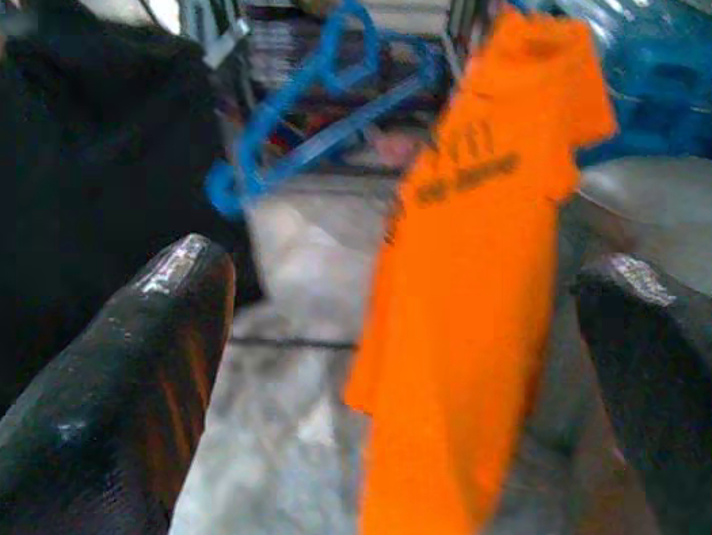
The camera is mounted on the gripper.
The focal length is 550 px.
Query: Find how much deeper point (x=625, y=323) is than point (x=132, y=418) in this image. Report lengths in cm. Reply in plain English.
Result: The depth gap between point (x=132, y=418) and the farther point (x=625, y=323) is 2.1 cm.
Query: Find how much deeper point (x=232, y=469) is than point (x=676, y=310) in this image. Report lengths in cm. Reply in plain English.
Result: The depth gap between point (x=676, y=310) and the farther point (x=232, y=469) is 86.5 cm.
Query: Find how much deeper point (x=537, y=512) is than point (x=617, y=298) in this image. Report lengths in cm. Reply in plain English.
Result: The depth gap between point (x=617, y=298) and the farther point (x=537, y=512) is 78.9 cm.
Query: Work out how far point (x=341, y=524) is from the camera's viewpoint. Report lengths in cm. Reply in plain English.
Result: Point (x=341, y=524) appears at a camera distance of 86.6 cm.
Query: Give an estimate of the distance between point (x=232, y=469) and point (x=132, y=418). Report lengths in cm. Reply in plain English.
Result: The estimated distance from point (x=132, y=418) to point (x=232, y=469) is 95.3 cm.
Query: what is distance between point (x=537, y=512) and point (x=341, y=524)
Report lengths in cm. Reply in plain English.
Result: A straight line from point (x=537, y=512) to point (x=341, y=524) would be 31.5 cm long.
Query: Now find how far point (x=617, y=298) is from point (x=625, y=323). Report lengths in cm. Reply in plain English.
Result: Point (x=625, y=323) and point (x=617, y=298) are 0.5 cm apart.
